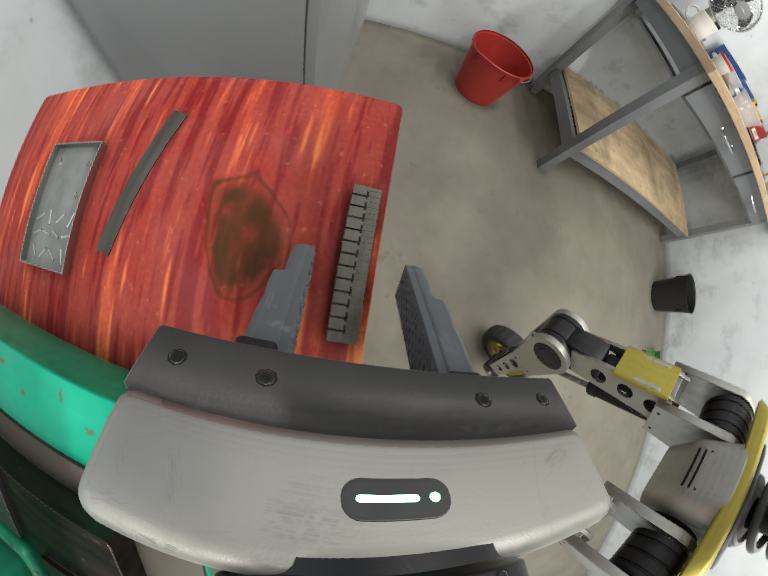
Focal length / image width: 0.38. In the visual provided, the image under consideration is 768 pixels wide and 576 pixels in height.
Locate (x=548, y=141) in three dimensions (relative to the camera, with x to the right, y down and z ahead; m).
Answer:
(0.796, -0.709, 1.155)

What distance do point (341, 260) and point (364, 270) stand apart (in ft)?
0.047

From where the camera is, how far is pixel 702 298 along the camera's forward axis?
107.7 cm

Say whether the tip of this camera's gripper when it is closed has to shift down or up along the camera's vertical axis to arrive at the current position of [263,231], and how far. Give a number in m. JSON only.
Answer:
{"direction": "up", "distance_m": 0.025}

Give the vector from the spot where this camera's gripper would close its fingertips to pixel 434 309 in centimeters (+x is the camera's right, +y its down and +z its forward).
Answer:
(3.5, 1.7, -3.2)

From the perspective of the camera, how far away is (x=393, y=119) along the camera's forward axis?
0.186 metres

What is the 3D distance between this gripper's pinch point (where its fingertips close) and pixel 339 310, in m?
0.025

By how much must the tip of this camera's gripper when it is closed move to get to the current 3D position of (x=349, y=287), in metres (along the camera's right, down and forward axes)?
(-0.005, 0.008, 0.011)

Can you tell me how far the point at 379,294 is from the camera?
913 millimetres

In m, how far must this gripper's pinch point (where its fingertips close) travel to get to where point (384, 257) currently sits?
0.778

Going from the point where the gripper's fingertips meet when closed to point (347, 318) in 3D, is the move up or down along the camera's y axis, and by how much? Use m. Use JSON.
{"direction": "down", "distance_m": 0.025}

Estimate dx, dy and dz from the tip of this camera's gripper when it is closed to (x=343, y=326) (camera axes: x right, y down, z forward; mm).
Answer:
(-8, 30, 8)

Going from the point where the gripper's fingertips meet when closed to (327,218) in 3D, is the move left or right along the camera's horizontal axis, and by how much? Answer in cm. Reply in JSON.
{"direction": "left", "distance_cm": 2.0}

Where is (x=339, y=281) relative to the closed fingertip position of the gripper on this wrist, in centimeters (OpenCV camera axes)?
(-1.1, 0.5, 1.0)

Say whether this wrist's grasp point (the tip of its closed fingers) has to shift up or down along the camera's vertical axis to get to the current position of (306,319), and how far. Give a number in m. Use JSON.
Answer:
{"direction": "down", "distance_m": 0.026}

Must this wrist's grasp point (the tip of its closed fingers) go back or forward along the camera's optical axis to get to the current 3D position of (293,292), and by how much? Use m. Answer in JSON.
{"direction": "back", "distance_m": 0.047}

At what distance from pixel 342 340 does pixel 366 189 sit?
8.9cm

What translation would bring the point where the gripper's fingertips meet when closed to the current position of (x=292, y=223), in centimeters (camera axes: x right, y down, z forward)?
(-4.0, -3.0, 1.4)

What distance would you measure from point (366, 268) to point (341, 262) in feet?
0.048

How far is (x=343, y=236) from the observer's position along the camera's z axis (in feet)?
0.552
